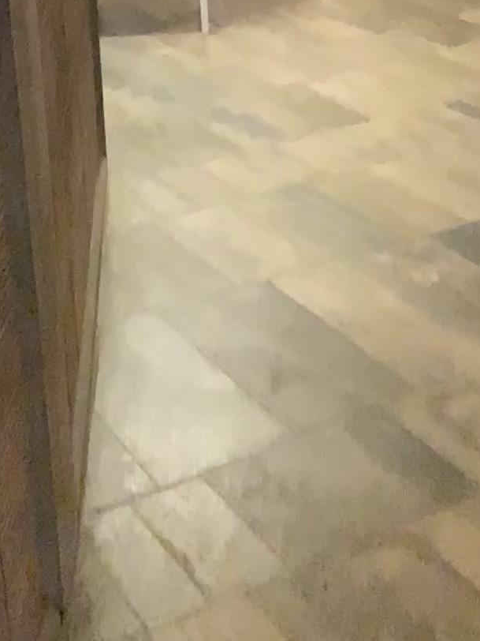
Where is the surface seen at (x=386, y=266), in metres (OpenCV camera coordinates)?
(0.35, -0.13, 3.03)

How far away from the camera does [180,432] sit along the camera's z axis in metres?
2.43

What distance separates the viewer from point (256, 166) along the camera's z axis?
11.8 ft

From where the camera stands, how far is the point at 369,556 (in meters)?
2.11

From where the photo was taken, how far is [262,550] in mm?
2124

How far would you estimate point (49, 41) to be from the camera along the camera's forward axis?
2.69 m

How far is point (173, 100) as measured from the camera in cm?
413

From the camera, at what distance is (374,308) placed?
2.85 meters

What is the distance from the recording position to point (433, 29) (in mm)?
4690

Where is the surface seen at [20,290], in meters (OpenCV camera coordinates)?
(-0.30, -0.04, 1.72)

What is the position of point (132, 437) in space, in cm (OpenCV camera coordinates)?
(-21, 22, 241)

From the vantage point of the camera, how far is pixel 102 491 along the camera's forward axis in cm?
227
